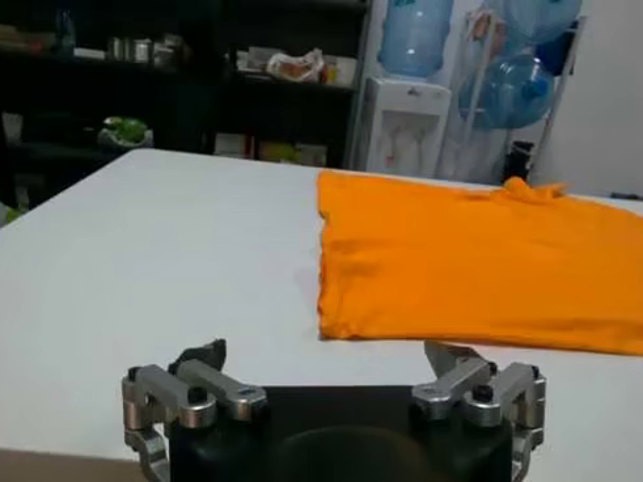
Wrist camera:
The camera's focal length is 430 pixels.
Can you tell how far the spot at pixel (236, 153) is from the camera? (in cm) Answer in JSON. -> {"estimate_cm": 199.1}
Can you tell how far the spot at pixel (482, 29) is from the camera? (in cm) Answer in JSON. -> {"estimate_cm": 168.1}
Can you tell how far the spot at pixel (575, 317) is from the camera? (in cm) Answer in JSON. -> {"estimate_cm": 35.9}
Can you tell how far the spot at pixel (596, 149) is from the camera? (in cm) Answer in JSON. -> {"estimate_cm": 221.1}
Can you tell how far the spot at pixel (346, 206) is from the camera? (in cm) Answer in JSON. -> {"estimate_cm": 57.5}
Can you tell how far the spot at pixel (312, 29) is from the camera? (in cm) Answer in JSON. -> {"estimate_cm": 189.1}
